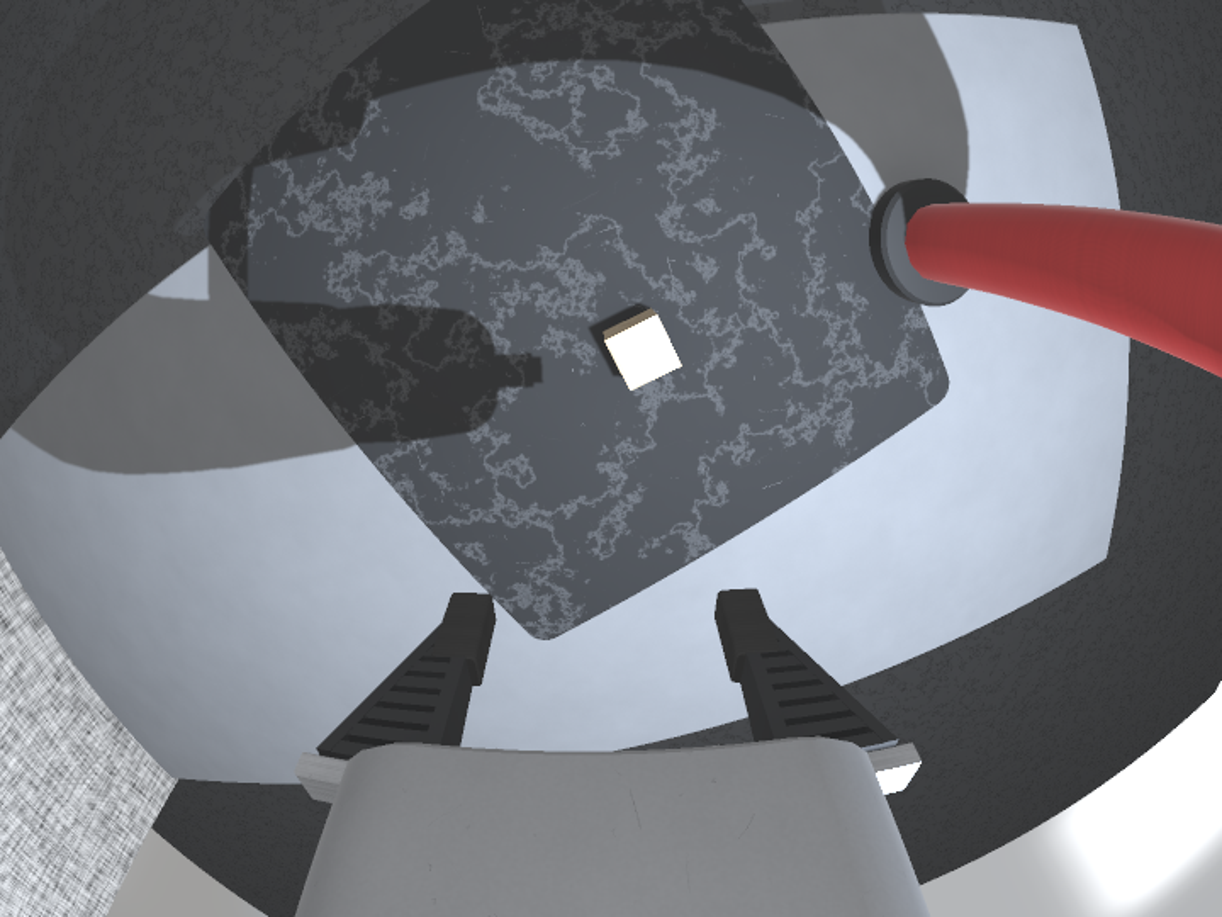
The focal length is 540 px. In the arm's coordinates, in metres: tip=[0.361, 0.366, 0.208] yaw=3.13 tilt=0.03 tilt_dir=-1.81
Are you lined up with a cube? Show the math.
Cube: at (642, 348)
Spot straight below the gripper: (599, 383)
Offset right in the picture ≈ 0.026 m
Offset up in the picture ≈ 0.029 m
Picture right, in the arm's axes = (cos(yaw), sin(yaw)) = (cos(3.13), sin(3.13)) = (-1.000, 0.012)
Picture up, in the arm's axes = (-sin(yaw), cos(yaw)) = (-0.012, -1.000)
Move = offset right × picture right + offset up × picture up = 0.026 × (-1.000, 0.012) + 0.029 × (-0.012, -1.000) = (-0.026, -0.029) m
New position = tip + move = (0.361, 0.366) + (-0.026, -0.029) = (0.335, 0.337) m
Distance to move = √((-0.026)² + (-0.029)²) = 0.039 m
Lined up (within 0.02 m)? 0.039 ≥ 0.02, so no
